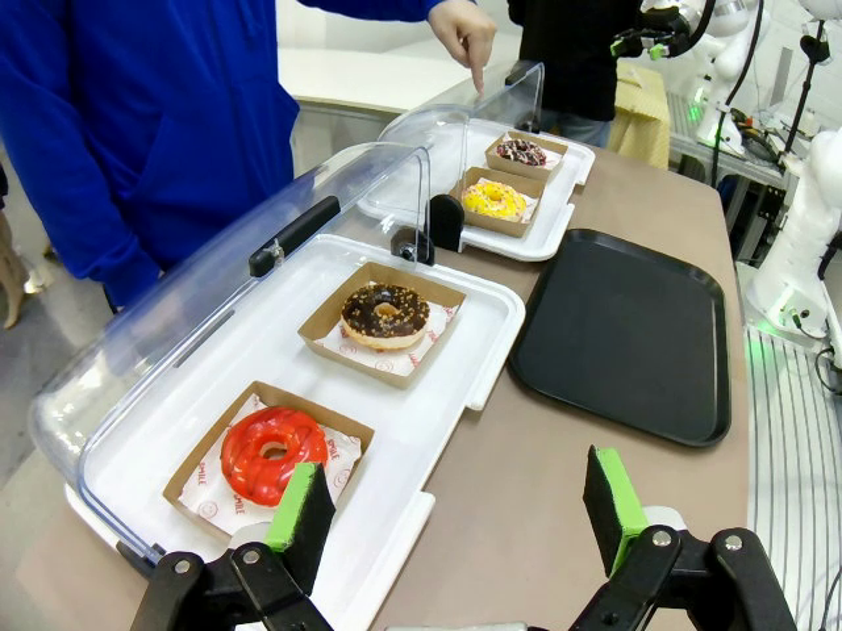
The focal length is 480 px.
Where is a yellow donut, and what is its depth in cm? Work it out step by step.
Location: (497, 200)
Edges: (464, 192), (526, 206)
Span in the image = √((526 - 464)² + (206 - 192)²) = 64 px
Real span ≈ 9.5 cm
Depth = focal length · real span / span in the image = 480 · 9.5 / 64 = 71.2 cm
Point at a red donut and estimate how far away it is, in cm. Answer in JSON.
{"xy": [255, 476], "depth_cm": 35.3}
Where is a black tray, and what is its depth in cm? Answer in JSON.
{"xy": [621, 341], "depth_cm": 53.0}
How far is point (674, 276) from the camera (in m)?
0.627
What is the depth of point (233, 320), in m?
0.525
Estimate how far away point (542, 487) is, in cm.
39.6
